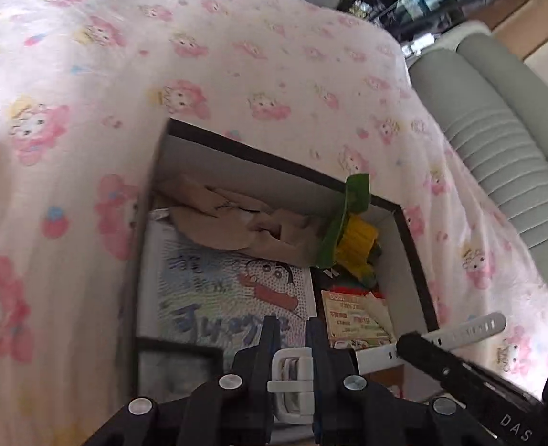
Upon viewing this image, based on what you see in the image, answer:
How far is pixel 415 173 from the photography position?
0.556 meters

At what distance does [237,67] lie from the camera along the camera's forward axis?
0.497 metres

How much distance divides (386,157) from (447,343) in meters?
0.472

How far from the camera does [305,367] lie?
0.293 feet

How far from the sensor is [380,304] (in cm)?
32.7

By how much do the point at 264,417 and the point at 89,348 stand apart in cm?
19.4

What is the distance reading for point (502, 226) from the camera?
0.494 m

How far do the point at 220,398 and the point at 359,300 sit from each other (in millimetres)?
275

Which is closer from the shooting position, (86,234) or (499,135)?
(86,234)

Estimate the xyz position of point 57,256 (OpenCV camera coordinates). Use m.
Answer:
(-0.188, 0.024, 0.202)

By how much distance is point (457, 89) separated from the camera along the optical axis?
906mm

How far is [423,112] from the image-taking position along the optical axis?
0.780 metres

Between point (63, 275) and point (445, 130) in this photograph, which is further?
point (445, 130)

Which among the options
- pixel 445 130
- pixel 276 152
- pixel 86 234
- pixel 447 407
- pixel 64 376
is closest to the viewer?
pixel 447 407

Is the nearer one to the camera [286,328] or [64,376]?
[64,376]

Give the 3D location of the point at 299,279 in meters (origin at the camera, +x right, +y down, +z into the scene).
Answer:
(0.025, 0.057, 0.289)

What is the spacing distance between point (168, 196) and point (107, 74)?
23.2 centimetres

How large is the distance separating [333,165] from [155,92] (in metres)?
0.306

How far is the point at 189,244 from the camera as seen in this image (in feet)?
0.816

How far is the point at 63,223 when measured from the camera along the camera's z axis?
0.218m

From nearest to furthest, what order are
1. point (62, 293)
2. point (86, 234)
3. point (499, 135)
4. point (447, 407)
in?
point (447, 407), point (62, 293), point (86, 234), point (499, 135)

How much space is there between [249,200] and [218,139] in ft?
0.247

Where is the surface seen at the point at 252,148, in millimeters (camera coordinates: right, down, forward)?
(-20, -67, 261)
